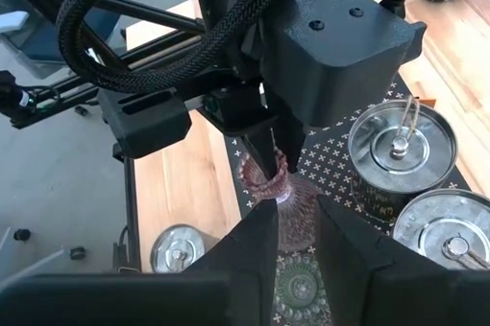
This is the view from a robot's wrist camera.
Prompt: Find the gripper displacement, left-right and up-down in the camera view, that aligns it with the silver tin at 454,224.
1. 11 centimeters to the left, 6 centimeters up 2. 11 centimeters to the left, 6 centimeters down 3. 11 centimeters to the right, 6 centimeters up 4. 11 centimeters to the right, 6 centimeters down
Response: 4

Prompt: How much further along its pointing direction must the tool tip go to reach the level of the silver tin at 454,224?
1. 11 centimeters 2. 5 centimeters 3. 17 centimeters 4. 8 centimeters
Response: 4

